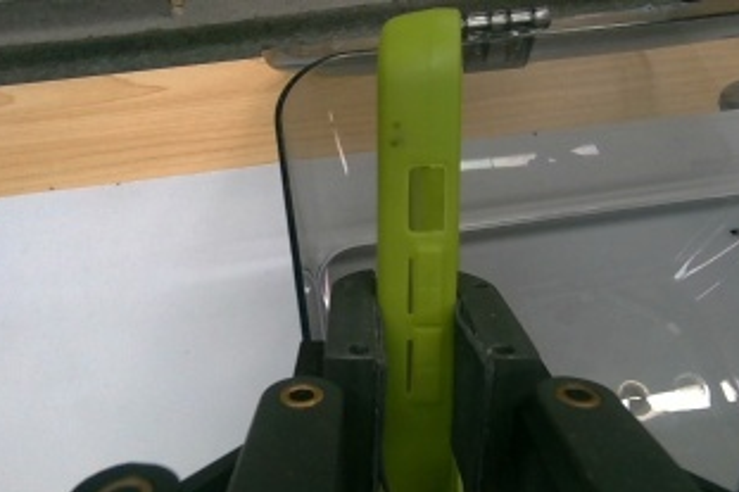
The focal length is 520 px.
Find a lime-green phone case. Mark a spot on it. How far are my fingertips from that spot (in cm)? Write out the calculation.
Where the fingertips would meet: pixel (404, 314), depth ≈ 11.2 cm
Lime-green phone case: pixel (419, 295), depth ≈ 9.2 cm
Ahead = object depth − fingertip depth = 9.2 − 11.2 = -2.0 cm
Right of the fingertips ≈ 0.1 cm
Down from the fingertips ≈ -0.5 cm
Straight-line distance = √(ahead² + right² + down²) = √((-2.0)² + 0.1² + (-0.5)²) = 2.1 cm
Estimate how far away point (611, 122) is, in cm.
25.3
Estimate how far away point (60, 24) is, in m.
1.216
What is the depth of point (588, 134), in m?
0.248
